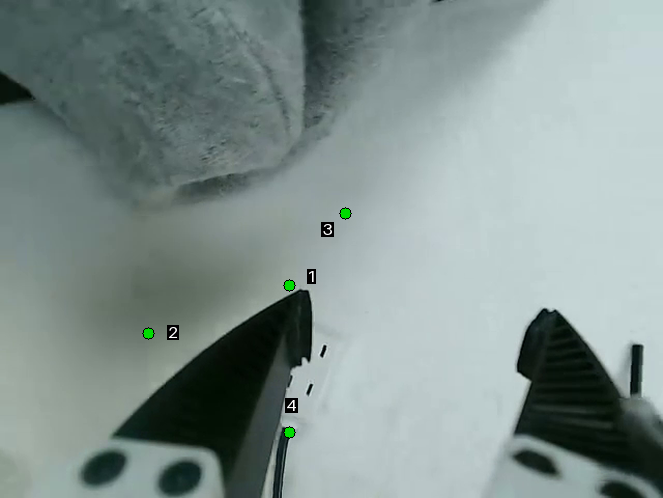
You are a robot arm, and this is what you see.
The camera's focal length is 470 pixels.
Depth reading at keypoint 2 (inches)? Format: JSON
{"value_in": 12.7}

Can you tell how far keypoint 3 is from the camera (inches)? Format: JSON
{"value_in": 12.1}

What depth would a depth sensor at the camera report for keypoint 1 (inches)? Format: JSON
{"value_in": 12.0}

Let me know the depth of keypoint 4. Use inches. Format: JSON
{"value_in": 11.2}

